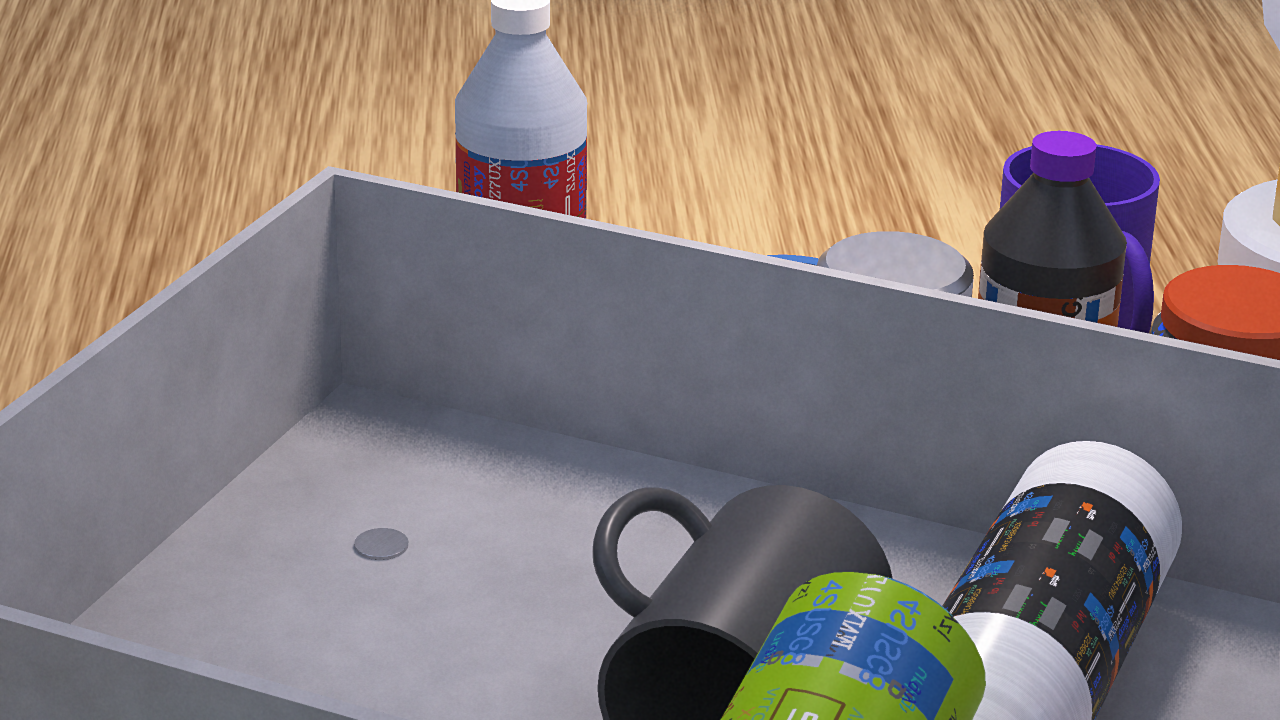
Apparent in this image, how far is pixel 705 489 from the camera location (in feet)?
4.231

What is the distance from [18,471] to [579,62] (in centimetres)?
73.4

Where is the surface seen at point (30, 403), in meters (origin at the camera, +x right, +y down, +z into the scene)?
(-0.253, 0.018, 1.115)

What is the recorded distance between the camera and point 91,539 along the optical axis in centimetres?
118.2

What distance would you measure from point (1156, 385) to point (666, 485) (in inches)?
9.63

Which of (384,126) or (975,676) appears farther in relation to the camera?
(384,126)

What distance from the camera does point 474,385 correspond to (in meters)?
1.343

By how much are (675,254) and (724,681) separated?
224 mm

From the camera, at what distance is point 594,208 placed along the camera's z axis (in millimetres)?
1574

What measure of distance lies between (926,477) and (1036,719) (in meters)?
0.248

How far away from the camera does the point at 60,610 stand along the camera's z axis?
117.0 cm

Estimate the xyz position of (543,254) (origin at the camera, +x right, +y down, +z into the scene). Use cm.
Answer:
(-4.6, -5.1, 129.2)

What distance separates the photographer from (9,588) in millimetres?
1129

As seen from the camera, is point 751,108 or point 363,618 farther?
point 751,108

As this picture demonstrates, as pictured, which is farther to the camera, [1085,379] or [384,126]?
[384,126]

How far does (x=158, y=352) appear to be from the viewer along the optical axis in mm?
1202

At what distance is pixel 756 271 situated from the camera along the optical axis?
1.247 metres
